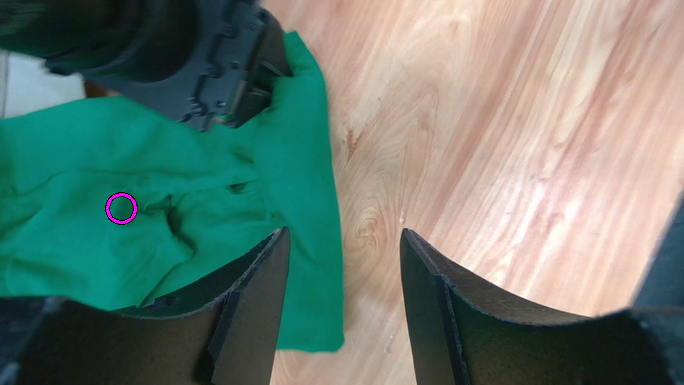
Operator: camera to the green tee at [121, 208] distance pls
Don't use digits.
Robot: twenty-seven centimetres
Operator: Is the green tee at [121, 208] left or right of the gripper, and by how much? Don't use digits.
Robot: eighteen centimetres left
